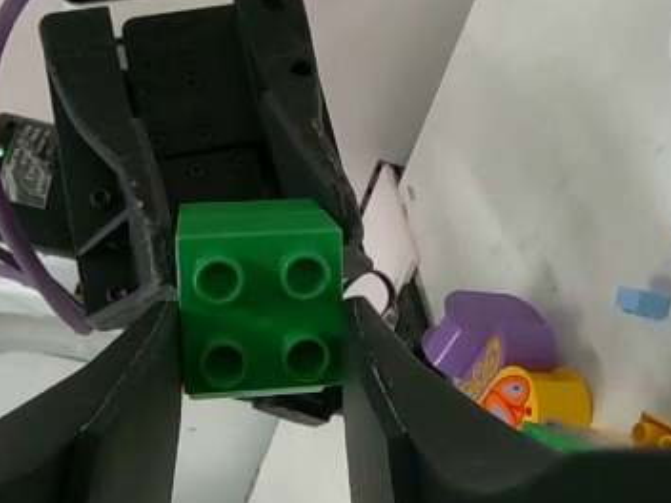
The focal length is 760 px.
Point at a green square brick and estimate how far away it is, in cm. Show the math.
Position in the image: (260, 265)
Endpoints: (180, 298), (340, 298)
Span in pixels = 340 - 180 = 160 px
Physical span ≈ 3.0 cm
Depth = focal length · physical span / span in pixels = 760 · 3.0 / 160 = 14.2 cm
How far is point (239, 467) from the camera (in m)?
1.118
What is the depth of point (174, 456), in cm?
12.8
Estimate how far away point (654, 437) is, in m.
0.272
